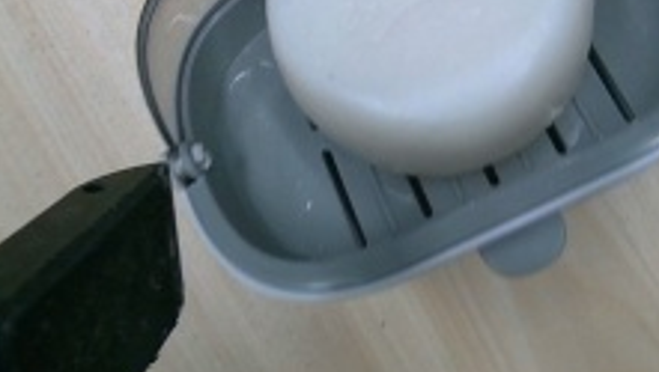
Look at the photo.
How do the point at 105,61 and the point at 427,242 compare, which is closer to the camera? Answer in a sentence. Answer: Comparing the point at 105,61 with the point at 427,242, the nearer to the camera is the point at 427,242.
Give the depth of the point at 260,242 relative to the camera. Answer in a sentence. Answer: Measured from the camera, the point at 260,242 is 0.170 m away.
Check whether the distance from the camera to the point at 430,352 is below 0.29 m. Answer: Yes.
